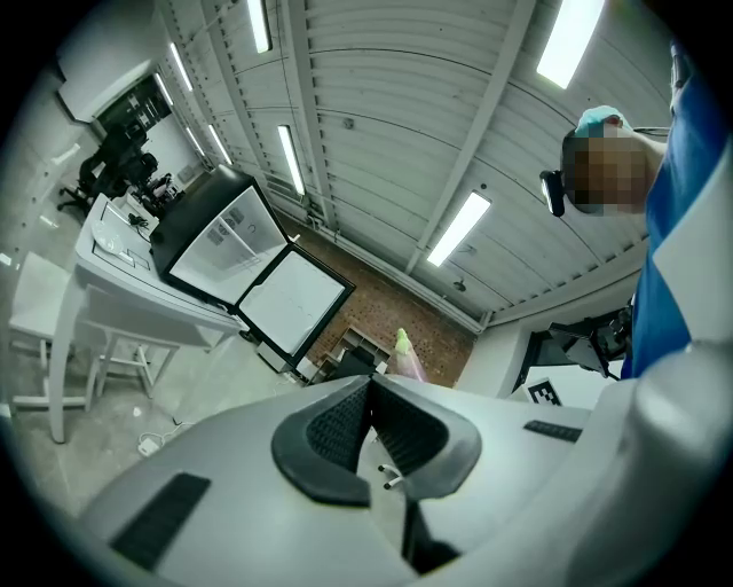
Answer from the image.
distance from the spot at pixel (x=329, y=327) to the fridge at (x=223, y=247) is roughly 8 feet
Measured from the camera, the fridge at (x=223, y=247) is 2 feet away.
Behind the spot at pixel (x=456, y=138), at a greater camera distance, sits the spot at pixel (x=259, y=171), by 7 feet.
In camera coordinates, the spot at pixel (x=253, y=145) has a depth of 8 feet.
